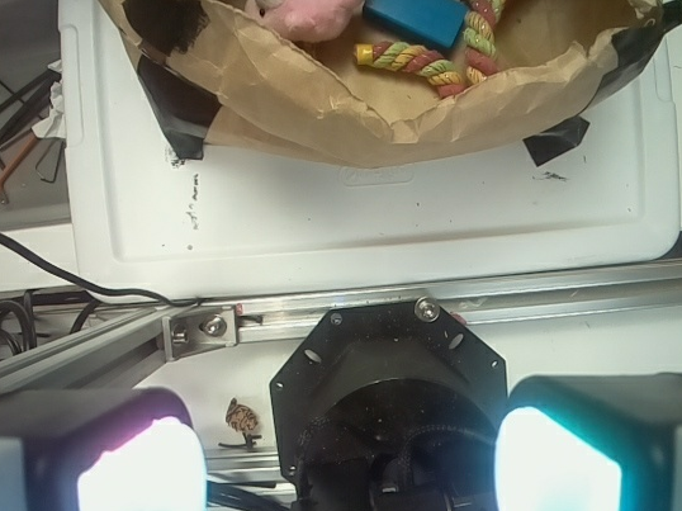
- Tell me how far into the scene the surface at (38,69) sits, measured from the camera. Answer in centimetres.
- Approximately 41.5 centimetres.
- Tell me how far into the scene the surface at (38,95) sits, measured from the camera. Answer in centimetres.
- Approximately 41.1 centimetres.
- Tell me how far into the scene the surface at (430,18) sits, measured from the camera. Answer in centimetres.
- Approximately 27.6 centimetres.
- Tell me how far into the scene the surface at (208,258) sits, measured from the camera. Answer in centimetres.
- Approximately 30.9 centimetres.
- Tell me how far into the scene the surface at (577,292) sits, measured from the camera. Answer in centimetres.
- Approximately 30.0 centimetres.
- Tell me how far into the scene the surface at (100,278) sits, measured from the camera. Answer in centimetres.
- Approximately 31.3 centimetres.
